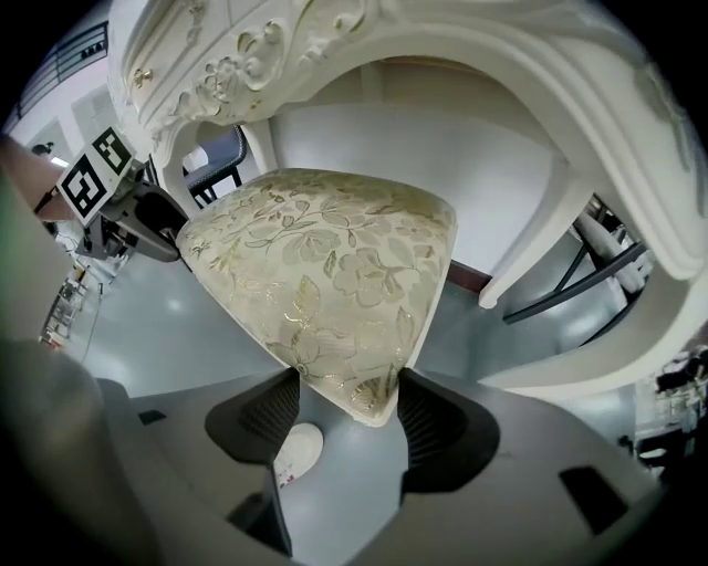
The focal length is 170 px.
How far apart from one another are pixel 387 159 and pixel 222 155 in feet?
2.242

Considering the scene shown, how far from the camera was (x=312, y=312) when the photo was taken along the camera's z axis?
0.387 ft

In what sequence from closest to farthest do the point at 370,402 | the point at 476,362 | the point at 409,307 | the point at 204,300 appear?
the point at 370,402
the point at 409,307
the point at 476,362
the point at 204,300

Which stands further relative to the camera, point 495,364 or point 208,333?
point 208,333

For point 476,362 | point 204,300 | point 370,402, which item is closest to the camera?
point 370,402

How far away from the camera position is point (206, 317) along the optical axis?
22.58 inches

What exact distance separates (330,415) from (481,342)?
0.547 m

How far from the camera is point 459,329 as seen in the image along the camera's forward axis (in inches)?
20.11

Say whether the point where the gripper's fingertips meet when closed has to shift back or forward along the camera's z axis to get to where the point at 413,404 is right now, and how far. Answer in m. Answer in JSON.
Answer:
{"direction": "back", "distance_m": 0.022}

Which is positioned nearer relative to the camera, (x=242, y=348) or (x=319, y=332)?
(x=319, y=332)

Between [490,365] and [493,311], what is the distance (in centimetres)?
21.2

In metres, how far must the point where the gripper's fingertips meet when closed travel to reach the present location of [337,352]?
0.008

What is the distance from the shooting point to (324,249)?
140 mm

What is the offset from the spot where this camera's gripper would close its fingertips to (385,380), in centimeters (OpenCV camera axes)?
(3.0, 1.0, -0.5)

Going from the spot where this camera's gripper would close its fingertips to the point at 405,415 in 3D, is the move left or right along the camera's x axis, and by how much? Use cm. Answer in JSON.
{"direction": "right", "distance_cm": 4.3}

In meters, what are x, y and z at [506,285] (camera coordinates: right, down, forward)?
(0.518, 0.000, 0.442)

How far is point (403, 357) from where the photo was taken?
0.106 m

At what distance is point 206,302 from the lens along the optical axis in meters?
0.611

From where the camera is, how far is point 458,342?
0.490 m

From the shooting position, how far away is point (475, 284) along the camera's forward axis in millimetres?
572

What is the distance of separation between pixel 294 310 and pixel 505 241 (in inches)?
24.75

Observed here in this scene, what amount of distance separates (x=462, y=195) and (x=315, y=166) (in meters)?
0.516

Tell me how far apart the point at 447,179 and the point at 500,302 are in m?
0.523

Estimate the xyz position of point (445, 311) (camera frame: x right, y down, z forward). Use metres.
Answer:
(0.336, 0.091, 0.548)

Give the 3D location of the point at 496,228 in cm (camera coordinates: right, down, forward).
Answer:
(44.8, -17.8, 40.7)

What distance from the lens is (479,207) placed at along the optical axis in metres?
0.397

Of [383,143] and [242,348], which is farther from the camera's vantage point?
[242,348]
